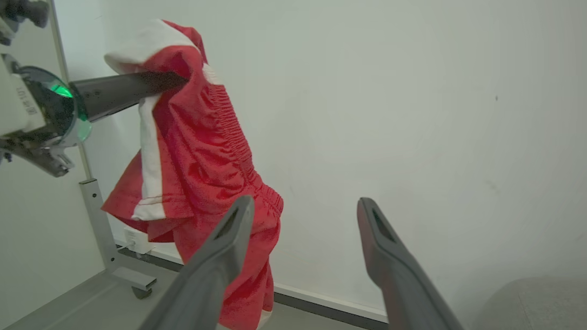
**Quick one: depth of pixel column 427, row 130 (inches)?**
19.7 inches

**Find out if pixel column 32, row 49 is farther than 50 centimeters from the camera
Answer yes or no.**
yes

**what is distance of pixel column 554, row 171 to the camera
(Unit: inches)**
16.7 inches

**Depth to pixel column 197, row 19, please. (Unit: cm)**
66.5 centimeters

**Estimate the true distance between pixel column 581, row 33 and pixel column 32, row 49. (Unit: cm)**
110.5 centimeters

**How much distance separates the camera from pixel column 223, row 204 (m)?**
0.203 meters

